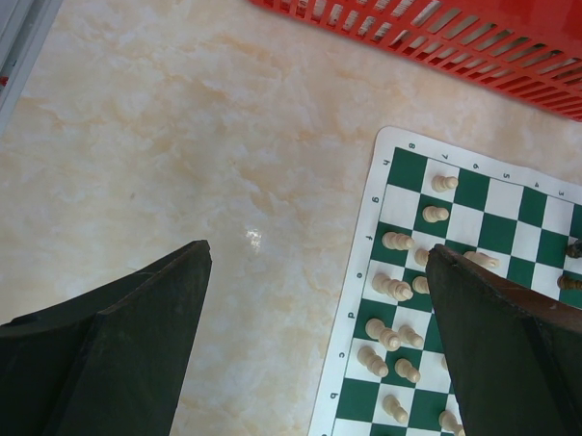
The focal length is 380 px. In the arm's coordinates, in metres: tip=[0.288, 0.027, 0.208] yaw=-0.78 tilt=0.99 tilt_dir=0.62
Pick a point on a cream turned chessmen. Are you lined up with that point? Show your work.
Cream turned chessmen: at (397, 289)
Going straight down, the gripper lands at: (265, 247)
Gap right in the picture ~ 0.103 m
Gap up in the picture ~ -0.034 m
Picture right, in the arm's axes = (cos(yaw), sin(yaw)) = (cos(-0.78), sin(-0.78)) = (0.711, -0.703)
Picture up, in the arm's axes = (-sin(yaw), cos(yaw)) = (0.703, 0.711)
Move = gap right * picture right + gap up * picture up = 0.103 * (0.711, -0.703) + (-0.034) * (0.703, 0.711) = (0.049, -0.097) m
New position = tip + move = (0.288, 0.027) + (0.049, -0.097) = (0.337, -0.070) m
Distance to move = sqrt(0.049**2 + (-0.097)**2) = 0.109 m
Lined up (within 0.02 m)? 0.109 >= 0.02, so no
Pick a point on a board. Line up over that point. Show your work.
Board: at (516, 215)
Going straight down, the gripper lands at: (265, 247)
Gap right in the picture ~ 0.263 m
Gap up in the picture ~ 0.032 m
Picture right, in the arm's axes = (cos(yaw), sin(yaw)) = (cos(-0.78), sin(-0.78)) = (0.711, -0.703)
Picture up, in the arm's axes = (-sin(yaw), cos(yaw)) = (0.703, 0.711)
Move = gap right * picture right + gap up * picture up = 0.263 * (0.711, -0.703) + 0.032 * (0.703, 0.711) = (0.209, -0.162) m
New position = tip + move = (0.288, 0.027) + (0.209, -0.162) = (0.497, -0.135) m
Distance to move = sqrt(0.209**2 + (-0.162)**2) = 0.264 m
Lined up before moving (within 0.02 m)? 0.264 >= 0.02, so no
